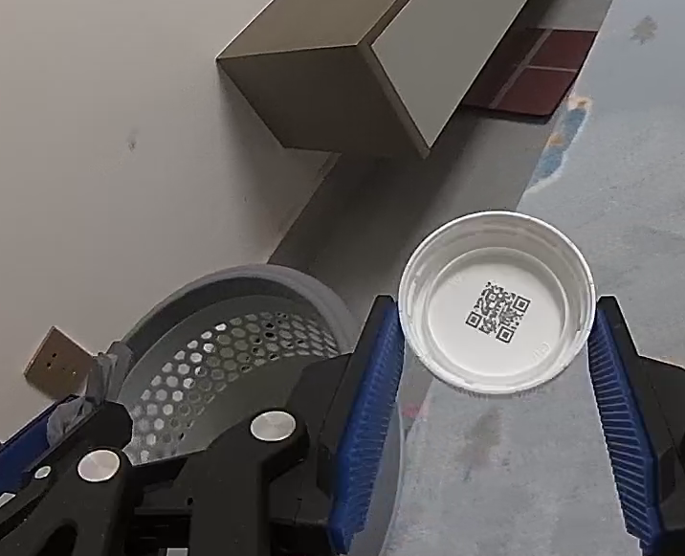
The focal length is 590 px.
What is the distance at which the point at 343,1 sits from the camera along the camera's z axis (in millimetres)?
755

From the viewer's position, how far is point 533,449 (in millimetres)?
240

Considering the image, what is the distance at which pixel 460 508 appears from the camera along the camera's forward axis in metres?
0.24

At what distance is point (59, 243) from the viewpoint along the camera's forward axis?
76.1 centimetres

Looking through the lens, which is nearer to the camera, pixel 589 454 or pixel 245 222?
pixel 589 454

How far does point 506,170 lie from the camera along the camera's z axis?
0.95 meters

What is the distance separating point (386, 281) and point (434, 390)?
67.9 centimetres

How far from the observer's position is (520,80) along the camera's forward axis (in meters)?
1.04

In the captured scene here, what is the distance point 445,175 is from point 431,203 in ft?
0.20

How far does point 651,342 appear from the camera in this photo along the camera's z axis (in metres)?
0.23

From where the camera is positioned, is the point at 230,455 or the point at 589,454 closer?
the point at 230,455

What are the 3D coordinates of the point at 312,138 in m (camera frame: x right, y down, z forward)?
(-0.051, -0.215, 0.905)

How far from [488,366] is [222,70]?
2.806 ft

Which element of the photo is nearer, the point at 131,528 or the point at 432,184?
the point at 131,528

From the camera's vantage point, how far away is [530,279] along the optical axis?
125mm

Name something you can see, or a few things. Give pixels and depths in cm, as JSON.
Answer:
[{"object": "white plastic lid", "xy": [496, 316], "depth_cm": 12.4}, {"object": "basket", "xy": [242, 343], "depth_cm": 43.8}]

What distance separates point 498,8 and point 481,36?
71 mm

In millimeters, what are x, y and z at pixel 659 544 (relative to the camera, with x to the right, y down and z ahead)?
(38, 36, 62)
